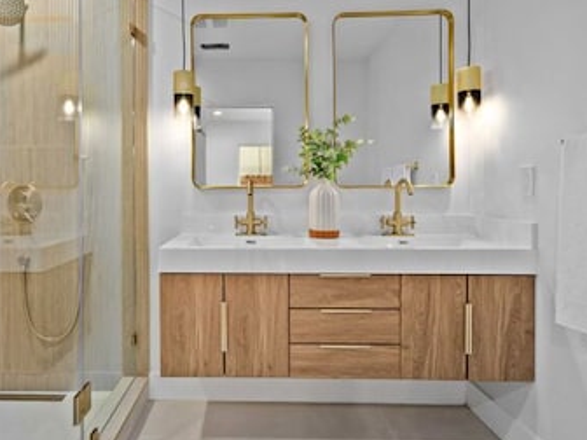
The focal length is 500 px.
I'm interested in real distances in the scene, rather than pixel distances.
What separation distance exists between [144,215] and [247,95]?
805 mm

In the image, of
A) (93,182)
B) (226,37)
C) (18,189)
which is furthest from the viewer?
(226,37)

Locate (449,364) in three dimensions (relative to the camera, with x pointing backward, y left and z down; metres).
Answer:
(-1.94, -0.57, 0.53)

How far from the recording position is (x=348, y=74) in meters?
2.54

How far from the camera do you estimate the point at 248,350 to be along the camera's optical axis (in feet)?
6.23

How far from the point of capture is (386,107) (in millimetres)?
2552

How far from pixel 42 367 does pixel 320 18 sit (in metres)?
2.02

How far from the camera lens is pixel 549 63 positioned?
193 centimetres

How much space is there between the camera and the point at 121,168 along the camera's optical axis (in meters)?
2.22

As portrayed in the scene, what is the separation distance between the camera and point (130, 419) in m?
2.13

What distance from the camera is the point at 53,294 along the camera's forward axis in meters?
1.51

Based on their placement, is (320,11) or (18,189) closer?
(18,189)

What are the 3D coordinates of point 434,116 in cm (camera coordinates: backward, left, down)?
(-255, -69, -52)

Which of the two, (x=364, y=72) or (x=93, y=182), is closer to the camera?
(x=93, y=182)

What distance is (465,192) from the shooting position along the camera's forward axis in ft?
8.44

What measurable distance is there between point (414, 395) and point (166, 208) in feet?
5.13

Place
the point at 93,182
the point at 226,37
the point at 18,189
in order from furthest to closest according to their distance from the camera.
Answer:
the point at 226,37
the point at 93,182
the point at 18,189

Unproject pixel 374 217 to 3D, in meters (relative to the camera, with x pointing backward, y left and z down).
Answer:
(-2.58, -0.40, -0.02)

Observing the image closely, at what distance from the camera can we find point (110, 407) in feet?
6.78

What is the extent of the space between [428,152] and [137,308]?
5.46ft

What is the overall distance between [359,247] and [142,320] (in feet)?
4.04

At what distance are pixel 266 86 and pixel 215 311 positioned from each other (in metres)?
1.21

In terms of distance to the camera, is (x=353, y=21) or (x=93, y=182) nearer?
(x=93, y=182)
